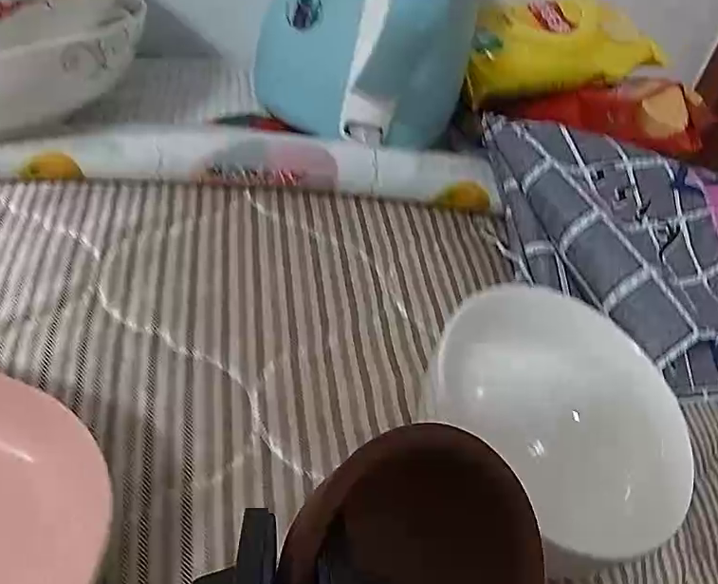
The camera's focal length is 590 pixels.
Measured in 3D, the distance from the yellow snack bag at (565, 42) to the dark brown dish at (423, 545) is 0.418 m.
distance from point (275, 137) to point (89, 272) is roughly 0.134 m
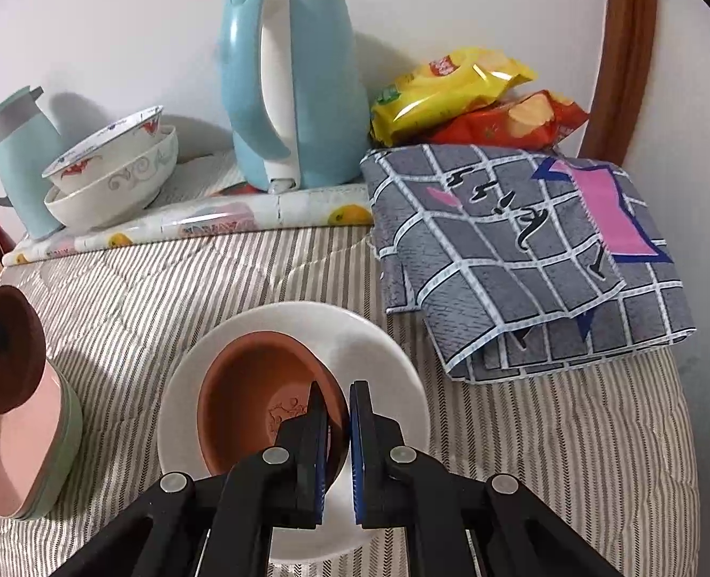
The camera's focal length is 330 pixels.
Measured in 3D, the distance from the terracotta saucer at (253, 386) to the green plate at (71, 424) is 0.166 m.
distance from point (331, 570) to point (221, 72) is roughly 0.315 m
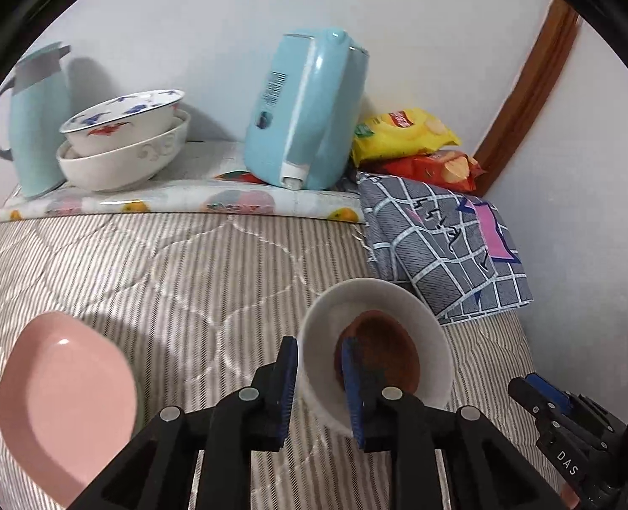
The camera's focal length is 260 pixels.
Measured in 3D, the distance from the light blue kettle at (305, 108) to the small brown bowl at (382, 357) is 0.215 m.
distance from point (389, 278) to the white bowl at (323, 318) is roughly 0.117 m
